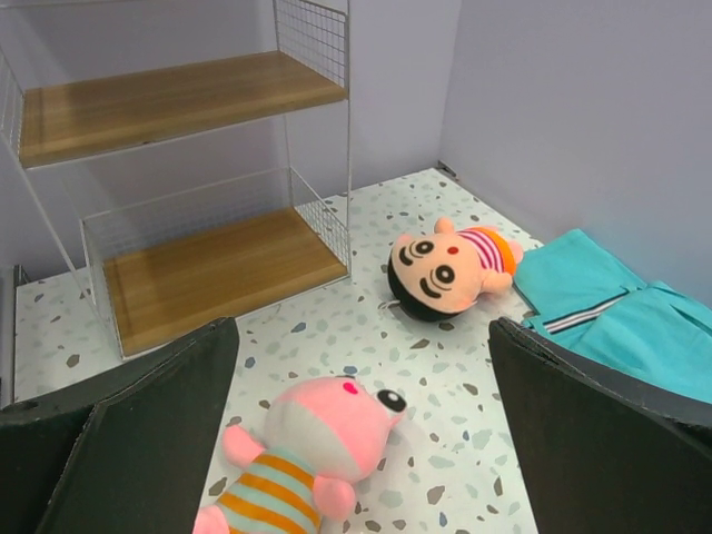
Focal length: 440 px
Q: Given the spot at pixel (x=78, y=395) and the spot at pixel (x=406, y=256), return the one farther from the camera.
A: The spot at pixel (x=406, y=256).
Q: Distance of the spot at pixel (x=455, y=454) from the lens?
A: About 16.5 in.
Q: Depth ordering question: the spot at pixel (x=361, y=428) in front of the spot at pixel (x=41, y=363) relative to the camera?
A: Yes.
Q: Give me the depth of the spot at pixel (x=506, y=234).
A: About 27.4 in.
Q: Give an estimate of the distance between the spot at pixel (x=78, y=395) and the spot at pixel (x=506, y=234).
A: About 26.9 in.
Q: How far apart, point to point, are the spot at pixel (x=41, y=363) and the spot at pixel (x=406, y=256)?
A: About 17.1 in.
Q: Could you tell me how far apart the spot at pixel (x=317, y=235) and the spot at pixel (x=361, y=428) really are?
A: About 15.1 in.
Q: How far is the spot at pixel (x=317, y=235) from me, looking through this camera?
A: About 26.9 in.
